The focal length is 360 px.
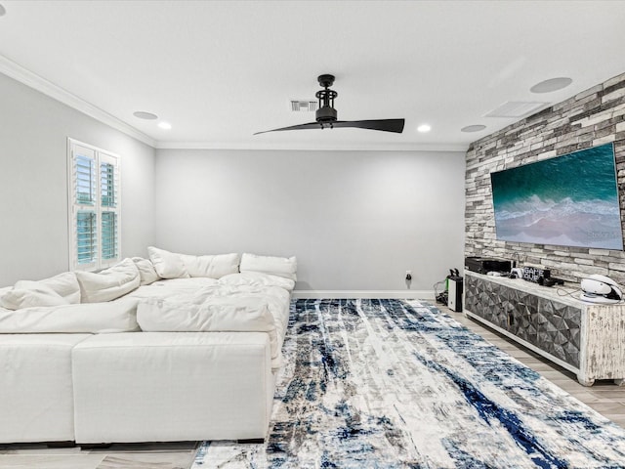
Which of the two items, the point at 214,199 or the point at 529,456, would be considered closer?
the point at 529,456

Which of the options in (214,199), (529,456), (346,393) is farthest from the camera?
(214,199)

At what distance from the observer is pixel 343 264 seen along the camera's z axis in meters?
5.88

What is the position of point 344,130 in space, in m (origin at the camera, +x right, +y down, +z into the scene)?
(0.43, -1.42, 4.85)

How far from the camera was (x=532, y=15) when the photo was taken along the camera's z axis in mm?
2137

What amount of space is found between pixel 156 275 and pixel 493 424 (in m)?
4.24

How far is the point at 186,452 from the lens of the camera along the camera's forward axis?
1984 millimetres

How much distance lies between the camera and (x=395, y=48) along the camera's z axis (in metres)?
2.58

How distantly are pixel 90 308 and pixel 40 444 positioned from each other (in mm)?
798

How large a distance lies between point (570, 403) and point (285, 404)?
2022 millimetres

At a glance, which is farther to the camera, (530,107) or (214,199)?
(214,199)

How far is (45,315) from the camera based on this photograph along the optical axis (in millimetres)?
2072

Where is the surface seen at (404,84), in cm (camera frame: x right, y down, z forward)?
(85, -137, 326)

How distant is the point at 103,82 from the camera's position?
3.27m

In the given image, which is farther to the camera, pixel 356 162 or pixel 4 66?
pixel 356 162

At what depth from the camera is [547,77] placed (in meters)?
3.07

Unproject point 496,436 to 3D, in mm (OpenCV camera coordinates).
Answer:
(1094, 1199, 2117)

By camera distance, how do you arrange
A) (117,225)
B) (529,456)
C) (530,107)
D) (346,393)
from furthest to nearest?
(117,225)
(530,107)
(346,393)
(529,456)

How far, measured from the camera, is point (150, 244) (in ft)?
18.5

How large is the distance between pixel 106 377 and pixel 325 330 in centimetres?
262

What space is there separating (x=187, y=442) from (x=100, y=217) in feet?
10.1

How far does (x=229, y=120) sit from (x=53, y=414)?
3536 millimetres

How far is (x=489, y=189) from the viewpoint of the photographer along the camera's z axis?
16.7 ft
